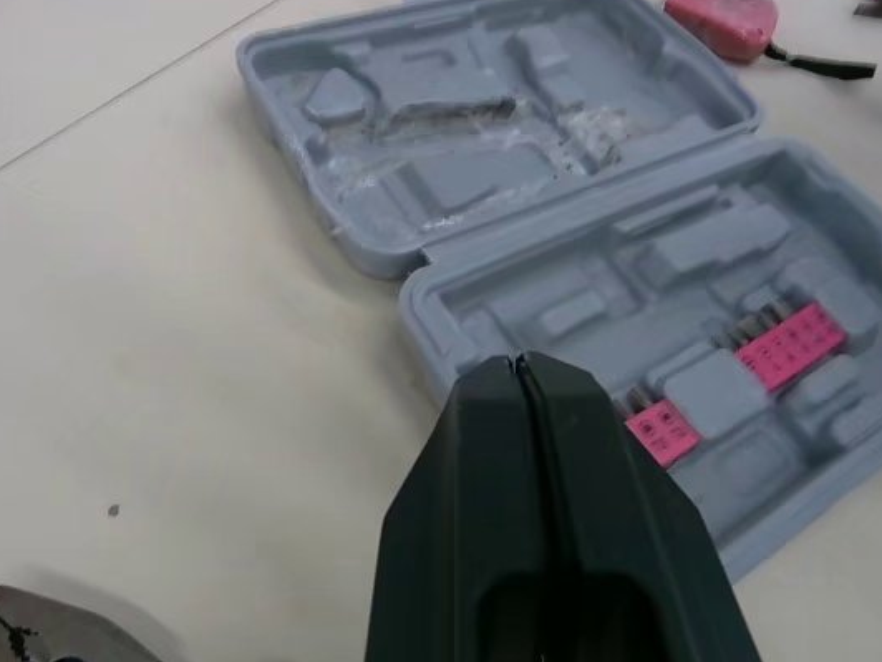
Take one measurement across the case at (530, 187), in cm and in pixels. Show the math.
Actual size ≈ 26.1 cm
Opposite edges: (346, 18), (854, 483)
Apparent size = √((854 - 346)² + (483 - 18)²) = 689 px
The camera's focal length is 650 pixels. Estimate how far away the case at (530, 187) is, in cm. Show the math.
Depth = focal length × actual size / apparent size = 650 × 26.1 / 689 = 24.6 cm
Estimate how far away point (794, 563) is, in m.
0.191
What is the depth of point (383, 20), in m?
0.283
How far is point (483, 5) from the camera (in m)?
0.300
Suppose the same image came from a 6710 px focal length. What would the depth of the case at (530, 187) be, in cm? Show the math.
Depth = focal length × actual size / apparent size = 6710 × 26.1 / 689 = 254.2 cm
